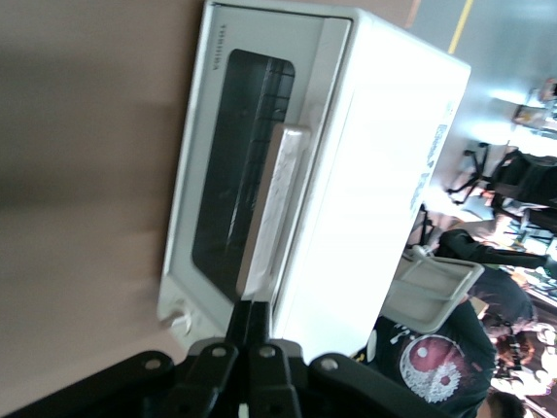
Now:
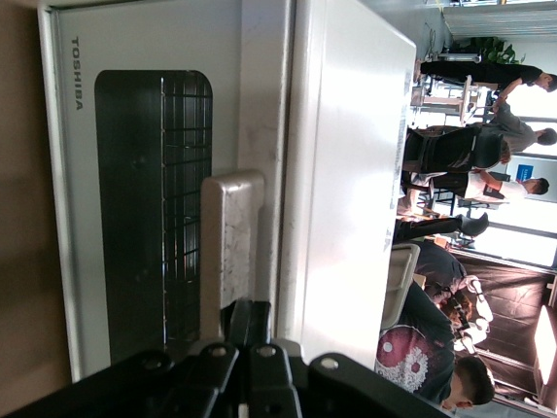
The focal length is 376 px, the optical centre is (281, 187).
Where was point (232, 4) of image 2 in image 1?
[317, 26]
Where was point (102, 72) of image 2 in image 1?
[235, 49]
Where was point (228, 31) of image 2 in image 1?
[312, 42]
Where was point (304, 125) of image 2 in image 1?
[340, 106]
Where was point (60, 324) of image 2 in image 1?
[167, 209]
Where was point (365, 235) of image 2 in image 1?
[383, 200]
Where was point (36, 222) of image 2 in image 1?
[170, 137]
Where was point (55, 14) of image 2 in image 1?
[215, 7]
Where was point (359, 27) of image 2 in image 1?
[400, 51]
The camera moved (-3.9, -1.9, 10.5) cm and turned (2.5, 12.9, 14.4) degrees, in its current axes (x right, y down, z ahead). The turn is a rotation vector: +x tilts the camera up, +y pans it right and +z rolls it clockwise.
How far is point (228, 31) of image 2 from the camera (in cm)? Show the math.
In image 1: (312, 42)
Lens distortion: small
Corrected for the turn = (312, 42) rotated by (-2.5, -12.9, -14.4) degrees = (193, 66)
Shift in x = 193 - 228 = -35 px
Pixels from centre = 193 - 281 = -88 px
Depth = (focal length · move right - pixels from centre · move ahead) / shift = (376 · (-3.9) - (-88) · 10.5) / (-35) = (-1466.4 - (-924)) / (-35) = -542.4 / (-35) = 15.5 cm
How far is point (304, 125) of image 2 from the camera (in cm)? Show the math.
In image 1: (340, 106)
Lens distortion: small
Corrected for the turn = (340, 106) rotated by (-2.5, -12.9, -14.4) degrees = (236, 122)
Shift in x = 236 - 304 = -68 px
Pixels from centre = 236 - 281 = -45 px
Depth = (focal length · move right - pixels from centre · move ahead) / shift = (376 · (-3.9) - (-45) · 10.5) / (-68) = (-1466.4 - (-472.5)) / (-68) = -993.9 / (-68) = 14.6 cm
